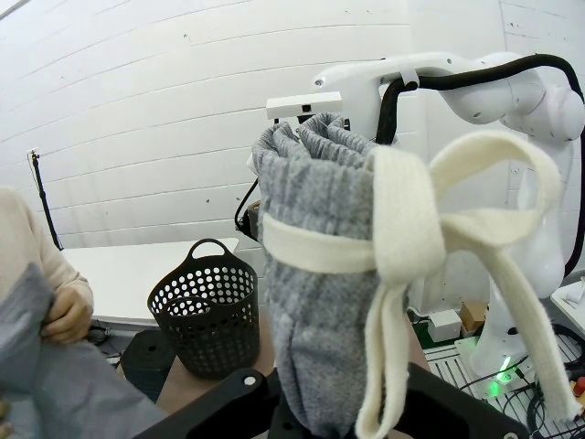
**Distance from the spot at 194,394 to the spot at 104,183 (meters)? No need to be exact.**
It's about 1.55 m.

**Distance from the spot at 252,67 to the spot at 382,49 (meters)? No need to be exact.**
It's about 0.67 m.

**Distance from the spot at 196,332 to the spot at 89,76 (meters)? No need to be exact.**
It's about 1.73 m.

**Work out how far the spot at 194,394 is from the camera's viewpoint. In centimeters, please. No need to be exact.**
Maybe 62 cm.

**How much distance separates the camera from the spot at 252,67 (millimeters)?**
Depth: 1534 mm.

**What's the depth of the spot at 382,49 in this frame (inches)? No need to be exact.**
58 in, roughly.

